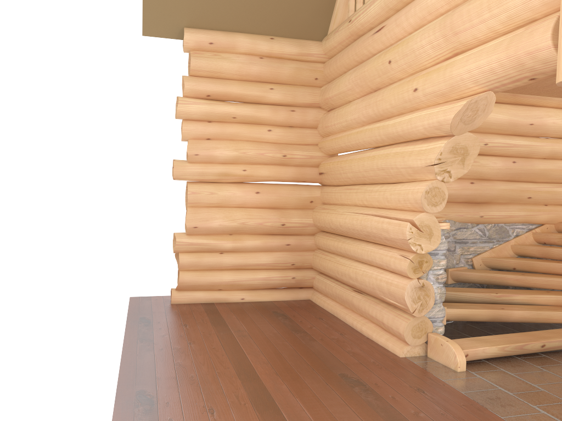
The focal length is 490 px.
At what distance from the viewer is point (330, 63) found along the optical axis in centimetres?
787

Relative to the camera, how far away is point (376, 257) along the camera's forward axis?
20.0 feet

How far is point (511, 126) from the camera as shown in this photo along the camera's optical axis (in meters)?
7.04

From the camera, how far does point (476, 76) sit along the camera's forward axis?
4.32 m

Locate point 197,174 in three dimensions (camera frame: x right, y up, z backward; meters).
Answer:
(-1.33, 0.58, -7.79)

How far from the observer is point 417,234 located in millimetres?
5360

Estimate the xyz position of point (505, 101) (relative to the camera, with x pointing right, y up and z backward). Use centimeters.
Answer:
(330, 160, -716)

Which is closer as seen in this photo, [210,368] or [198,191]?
[210,368]

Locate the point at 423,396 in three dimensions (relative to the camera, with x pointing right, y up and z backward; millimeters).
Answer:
(1284, -1673, -4370)

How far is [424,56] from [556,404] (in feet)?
11.8

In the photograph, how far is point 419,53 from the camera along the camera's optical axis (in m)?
5.25

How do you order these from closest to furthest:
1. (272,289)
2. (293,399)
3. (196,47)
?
(293,399), (196,47), (272,289)

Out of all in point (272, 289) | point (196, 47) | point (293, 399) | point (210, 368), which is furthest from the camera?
point (272, 289)

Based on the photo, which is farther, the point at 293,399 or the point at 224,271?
the point at 224,271

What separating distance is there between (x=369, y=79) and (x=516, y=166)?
263 cm

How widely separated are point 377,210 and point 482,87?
2236 millimetres

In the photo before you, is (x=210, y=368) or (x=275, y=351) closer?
(x=210, y=368)

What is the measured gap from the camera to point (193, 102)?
762cm

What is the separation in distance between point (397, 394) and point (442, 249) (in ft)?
6.07

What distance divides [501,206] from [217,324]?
14.6 feet

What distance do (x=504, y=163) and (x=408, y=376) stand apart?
12.5 ft

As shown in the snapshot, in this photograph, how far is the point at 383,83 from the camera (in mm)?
6206

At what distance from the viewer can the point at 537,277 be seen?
21.5 feet
